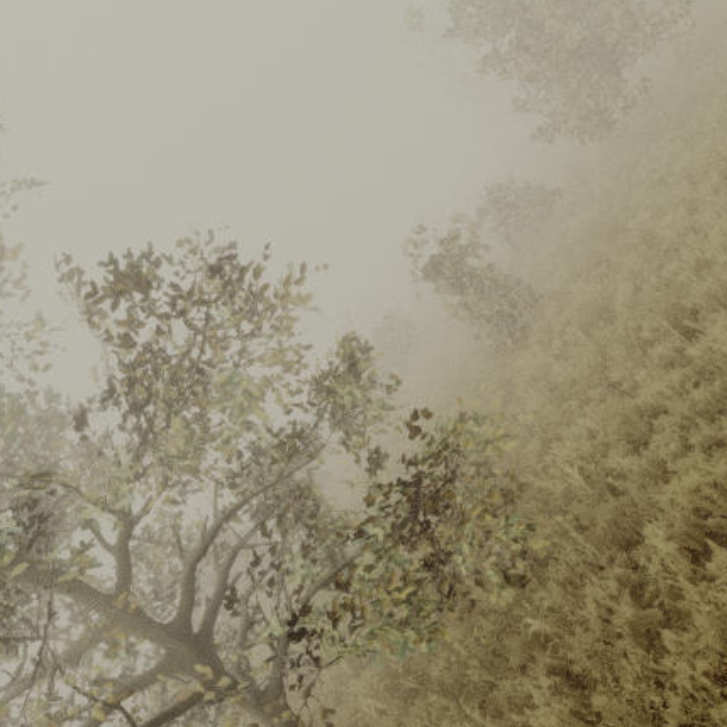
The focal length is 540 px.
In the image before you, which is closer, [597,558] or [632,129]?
[597,558]

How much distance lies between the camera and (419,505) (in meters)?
5.56

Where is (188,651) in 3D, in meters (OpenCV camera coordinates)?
(-2.03, 3.41, 6.24)

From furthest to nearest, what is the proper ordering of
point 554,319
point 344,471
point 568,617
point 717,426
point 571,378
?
point 344,471 → point 554,319 → point 571,378 → point 717,426 → point 568,617

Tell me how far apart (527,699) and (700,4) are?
18839 mm

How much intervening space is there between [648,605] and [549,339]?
6027 millimetres

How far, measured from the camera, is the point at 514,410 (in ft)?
31.1

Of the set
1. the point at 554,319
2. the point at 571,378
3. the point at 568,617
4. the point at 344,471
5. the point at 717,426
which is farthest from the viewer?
the point at 344,471

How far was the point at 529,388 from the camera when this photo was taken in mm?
9127

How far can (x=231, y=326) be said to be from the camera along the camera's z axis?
550cm

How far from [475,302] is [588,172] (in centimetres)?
669

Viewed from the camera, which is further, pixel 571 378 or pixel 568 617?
pixel 571 378

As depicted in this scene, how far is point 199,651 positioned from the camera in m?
6.32

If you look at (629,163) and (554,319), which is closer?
(554,319)

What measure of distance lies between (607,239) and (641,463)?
6.43 metres

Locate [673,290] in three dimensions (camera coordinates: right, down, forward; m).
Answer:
(3.85, -0.88, 6.57)

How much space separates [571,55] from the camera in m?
11.5

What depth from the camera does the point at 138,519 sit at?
6531 millimetres

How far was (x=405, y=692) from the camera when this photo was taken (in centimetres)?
708

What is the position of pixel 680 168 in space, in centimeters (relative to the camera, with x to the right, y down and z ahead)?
(558, -337, 949)

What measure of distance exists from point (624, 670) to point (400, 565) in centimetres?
241

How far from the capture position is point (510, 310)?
10802mm

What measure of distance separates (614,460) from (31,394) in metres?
8.84
